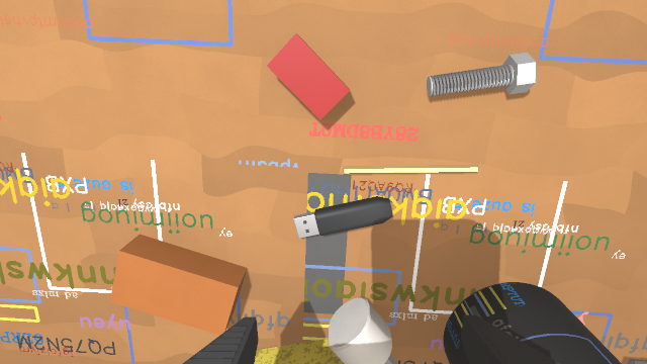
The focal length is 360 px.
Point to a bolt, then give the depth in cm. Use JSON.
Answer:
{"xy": [506, 76], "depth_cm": 16.7}

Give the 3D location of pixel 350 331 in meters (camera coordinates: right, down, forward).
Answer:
(0.014, 0.079, 0.192)

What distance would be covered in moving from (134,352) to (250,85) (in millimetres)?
188

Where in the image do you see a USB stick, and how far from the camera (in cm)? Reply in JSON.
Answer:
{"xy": [344, 216], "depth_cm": 19.2}

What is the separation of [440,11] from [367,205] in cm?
10.0

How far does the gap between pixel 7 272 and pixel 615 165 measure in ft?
1.155

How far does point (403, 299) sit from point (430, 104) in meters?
0.114

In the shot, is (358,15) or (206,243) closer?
(358,15)

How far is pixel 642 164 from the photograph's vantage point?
0.188 metres

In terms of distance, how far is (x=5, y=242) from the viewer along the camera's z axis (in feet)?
0.710

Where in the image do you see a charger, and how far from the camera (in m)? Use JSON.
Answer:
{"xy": [360, 334], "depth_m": 0.185}

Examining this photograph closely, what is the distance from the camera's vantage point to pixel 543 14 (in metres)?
0.170

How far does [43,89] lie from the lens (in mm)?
189

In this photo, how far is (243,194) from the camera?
202 millimetres

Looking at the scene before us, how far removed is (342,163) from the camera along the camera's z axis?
0.194m

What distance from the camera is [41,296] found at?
0.743 feet

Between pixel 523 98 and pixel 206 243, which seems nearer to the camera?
pixel 523 98

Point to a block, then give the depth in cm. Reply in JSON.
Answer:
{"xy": [307, 77], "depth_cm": 16.5}

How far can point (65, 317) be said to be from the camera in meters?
0.230

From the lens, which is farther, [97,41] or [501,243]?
[501,243]

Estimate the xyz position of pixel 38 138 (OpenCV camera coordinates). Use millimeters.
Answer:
(-154, -24, 197)
